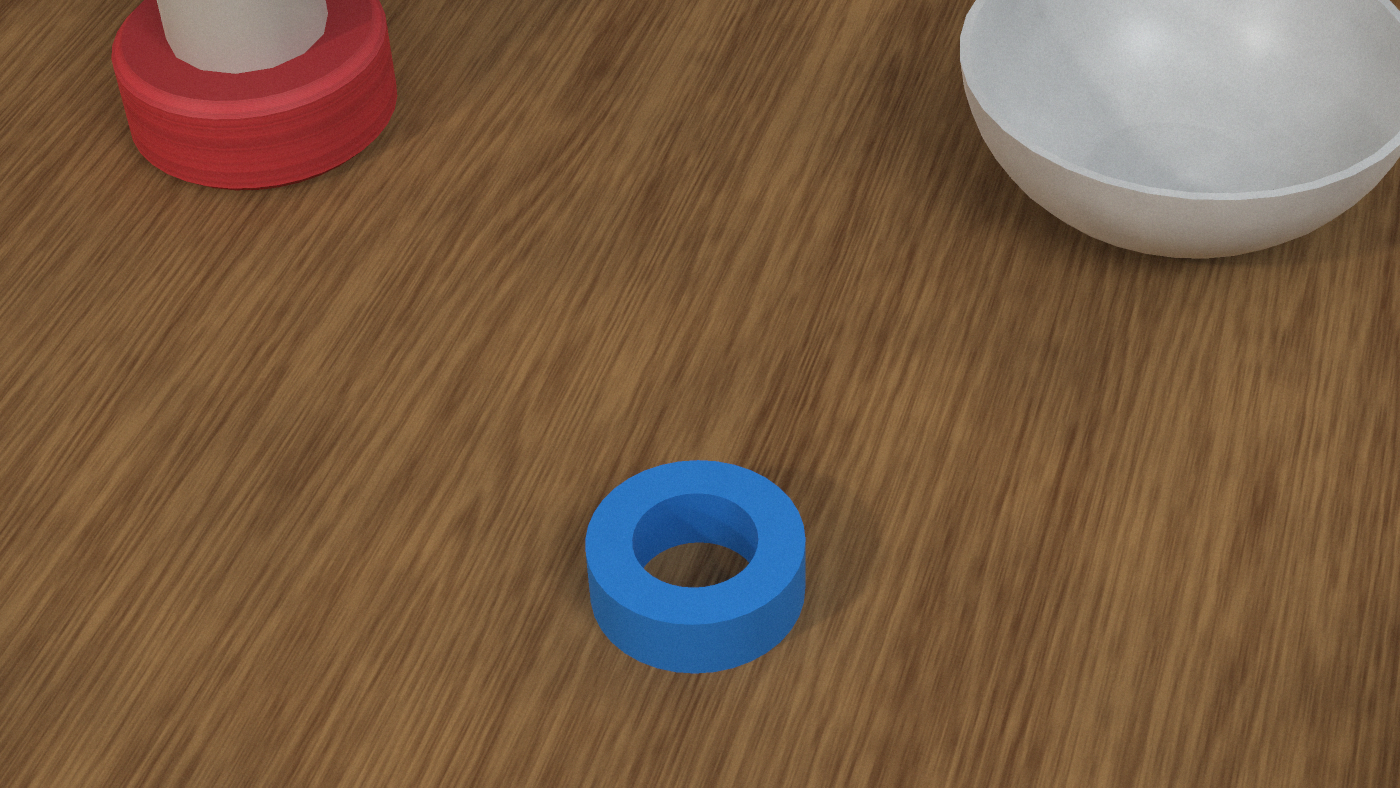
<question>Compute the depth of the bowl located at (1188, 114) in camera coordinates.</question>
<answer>It's roughly 693 millimeters from the lens.</answer>
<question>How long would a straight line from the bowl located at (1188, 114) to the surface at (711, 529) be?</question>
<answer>It comes to 232 millimeters.</answer>
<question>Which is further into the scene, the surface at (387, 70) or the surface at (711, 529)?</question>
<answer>The surface at (387, 70) is the more distant one.</answer>
